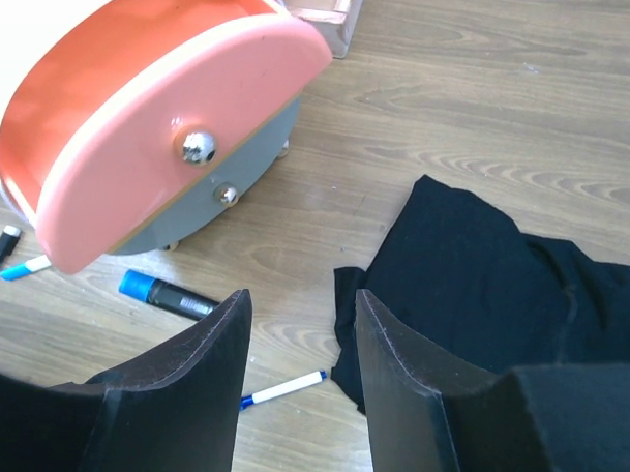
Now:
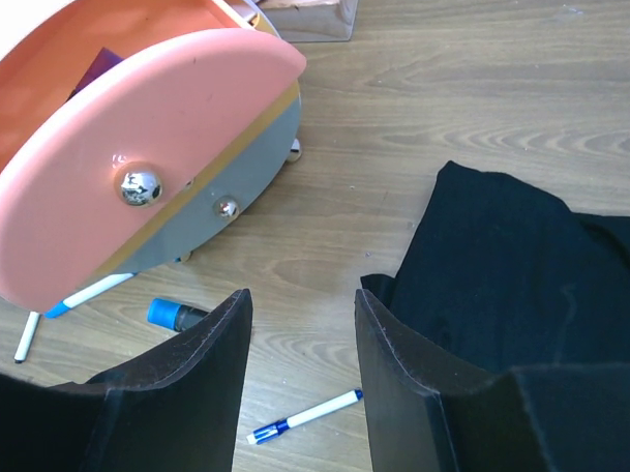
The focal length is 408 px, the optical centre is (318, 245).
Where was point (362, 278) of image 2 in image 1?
[336, 270]
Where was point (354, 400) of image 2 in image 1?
[318, 380]
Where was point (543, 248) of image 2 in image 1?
[494, 258]
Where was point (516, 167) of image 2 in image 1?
[476, 189]
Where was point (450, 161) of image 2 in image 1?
[425, 175]
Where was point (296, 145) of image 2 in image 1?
[286, 144]
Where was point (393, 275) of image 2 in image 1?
[365, 269]
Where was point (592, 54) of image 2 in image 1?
[542, 106]
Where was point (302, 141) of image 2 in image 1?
[292, 141]
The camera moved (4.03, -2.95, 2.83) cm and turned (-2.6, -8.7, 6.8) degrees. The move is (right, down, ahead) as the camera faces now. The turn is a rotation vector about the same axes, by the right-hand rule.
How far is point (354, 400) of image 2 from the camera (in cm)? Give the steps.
Same point in image 1: (318, 380)
Lens distortion: small
Corrected for the turn = (318, 380) rotated by (2.6, 8.7, -6.8) degrees = (395, 357)
Parallax in y = 357 - 400 = -43 px
Pixels from centre = 357 - 245 = 112 px
Depth = (focal length * move down - pixels from centre * move ahead) / parallax = (408 * (-2.95) - 112 * 2.83) / (-43) = (-1203.6 - 316.96) / (-43) = -1520.56 / (-43) = 35.4 cm
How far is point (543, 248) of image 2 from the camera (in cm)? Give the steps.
Same point in image 1: (494, 258)
Lens distortion: small
Corrected for the turn = (494, 258) rotated by (2.6, 8.7, -6.8) degrees = (573, 213)
Parallax in y = 213 - 248 = -35 px
Pixels from centre = 213 - 245 = -32 px
Depth = (focal length * move down - pixels from centre * move ahead) / parallax = (408 * (-2.95) - (-32) * 2.83) / (-35) = (-1203.6 - (-90.56)) / (-35) = -1113.04 / (-35) = 31.8 cm
